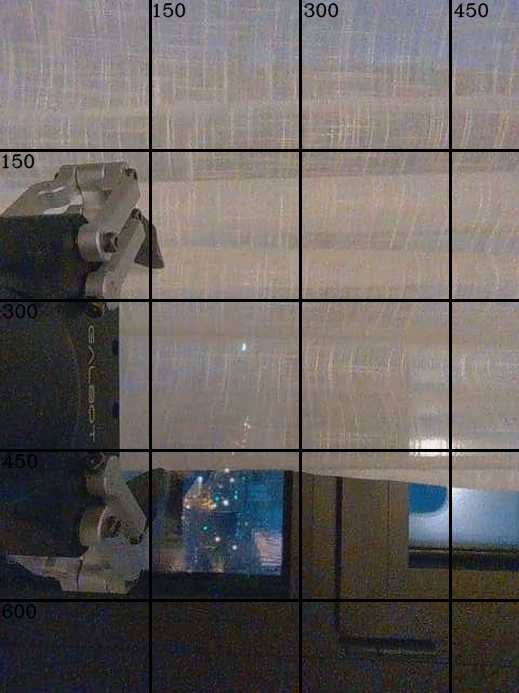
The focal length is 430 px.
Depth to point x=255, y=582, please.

15.3 inches

